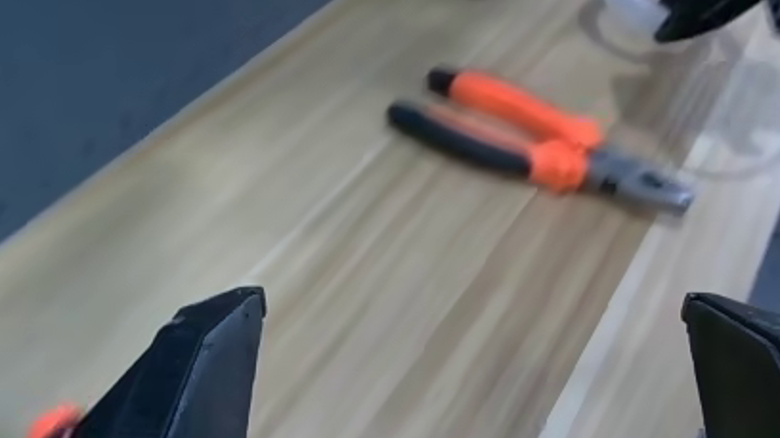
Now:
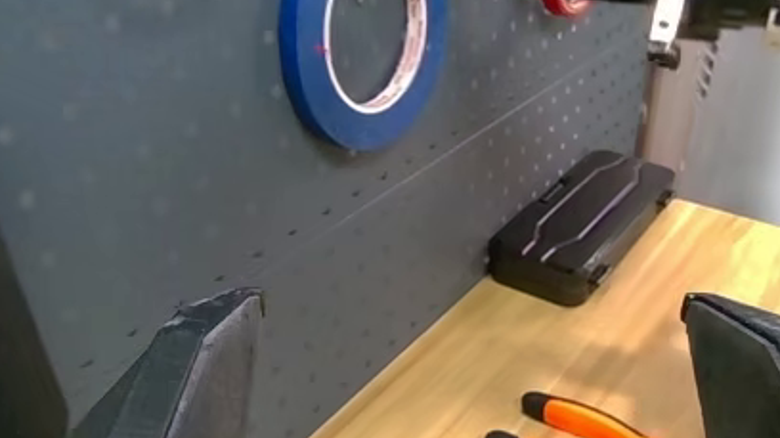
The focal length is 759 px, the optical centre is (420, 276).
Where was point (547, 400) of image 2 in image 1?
[453, 79]
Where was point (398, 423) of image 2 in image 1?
[291, 96]
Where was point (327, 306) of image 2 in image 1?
out of view
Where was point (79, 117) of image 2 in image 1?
out of view
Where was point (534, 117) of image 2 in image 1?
out of view
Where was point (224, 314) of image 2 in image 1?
on the gripper
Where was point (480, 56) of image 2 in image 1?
out of view
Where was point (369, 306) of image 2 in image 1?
out of view
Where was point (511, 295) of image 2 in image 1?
out of view
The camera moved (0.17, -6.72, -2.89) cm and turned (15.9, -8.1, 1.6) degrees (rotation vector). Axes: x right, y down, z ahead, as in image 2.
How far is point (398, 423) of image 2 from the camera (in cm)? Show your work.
Match in image 1: (291, 96)
Lens distortion: small
Without the rotation = (291, 96) rotated by (-15.9, 8.1, -1.6) degrees = (400, 313)
Parallax in y = 313 - 423 = -110 px
Pixels from centre = 313 - 276 = 37 px
Depth = (focal length * move down - pixels from centre * move ahead) / parallax = (759 * (-6.72) - 37 * (-2.89)) / (-110) = (-5100.48 - (-106.93)) / (-110) = -4993.55 / (-110) = 45.4 cm
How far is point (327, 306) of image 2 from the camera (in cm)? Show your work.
Match in image 1: out of view, so can't triangulate
Estimated depth ~ 41.8 cm
